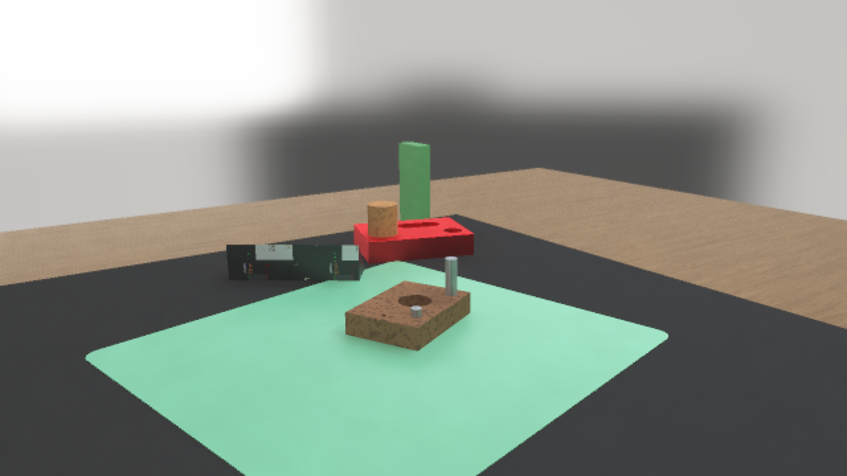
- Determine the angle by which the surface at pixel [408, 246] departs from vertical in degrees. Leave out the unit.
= 1
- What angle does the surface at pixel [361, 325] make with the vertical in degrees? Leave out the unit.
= 0
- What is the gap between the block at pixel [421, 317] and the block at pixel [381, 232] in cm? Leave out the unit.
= 13.4
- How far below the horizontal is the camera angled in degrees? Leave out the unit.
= 15
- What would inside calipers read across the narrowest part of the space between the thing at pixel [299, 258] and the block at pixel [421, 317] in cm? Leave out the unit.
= 7.9
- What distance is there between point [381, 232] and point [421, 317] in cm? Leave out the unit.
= 25.1
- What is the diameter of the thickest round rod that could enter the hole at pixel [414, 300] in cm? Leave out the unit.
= 3.1
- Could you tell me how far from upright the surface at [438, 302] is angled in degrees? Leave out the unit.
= 89
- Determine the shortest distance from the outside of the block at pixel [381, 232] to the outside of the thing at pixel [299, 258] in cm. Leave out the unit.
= 1.7
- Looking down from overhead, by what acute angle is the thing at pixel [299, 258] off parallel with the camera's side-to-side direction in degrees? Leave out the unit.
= 2
